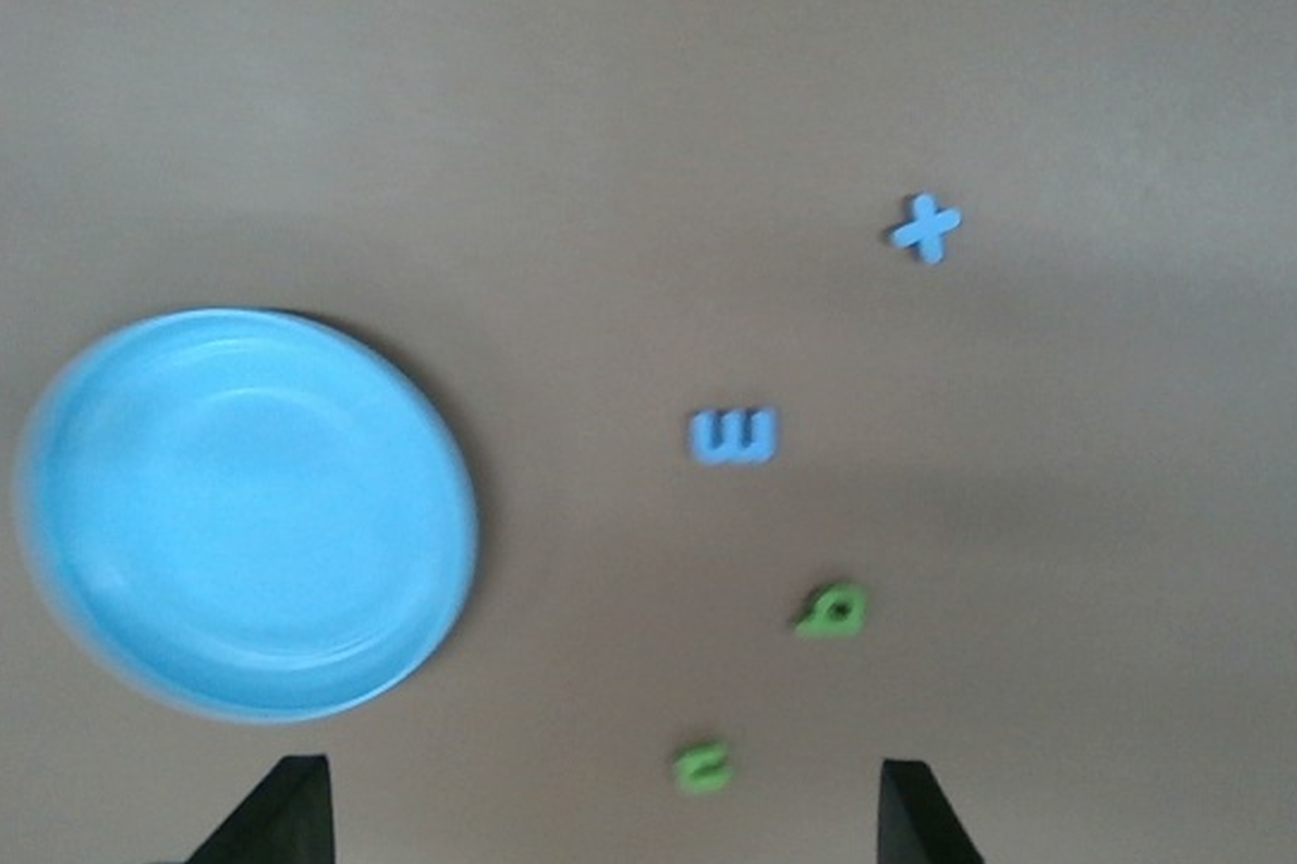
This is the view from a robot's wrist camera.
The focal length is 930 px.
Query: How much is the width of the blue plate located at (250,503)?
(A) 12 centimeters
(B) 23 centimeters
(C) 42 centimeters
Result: B
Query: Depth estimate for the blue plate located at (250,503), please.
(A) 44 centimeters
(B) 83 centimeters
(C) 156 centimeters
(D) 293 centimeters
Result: A
